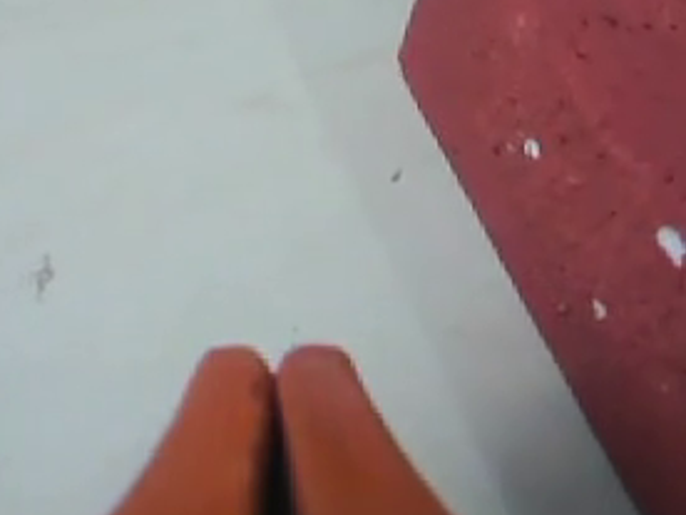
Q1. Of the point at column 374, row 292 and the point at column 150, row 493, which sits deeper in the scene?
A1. The point at column 374, row 292

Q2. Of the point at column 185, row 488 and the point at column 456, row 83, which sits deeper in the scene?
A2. The point at column 456, row 83

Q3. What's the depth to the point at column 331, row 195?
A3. Approximately 0.222 m

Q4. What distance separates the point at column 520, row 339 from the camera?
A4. Approximately 0.215 m

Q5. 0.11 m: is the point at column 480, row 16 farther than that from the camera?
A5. Yes

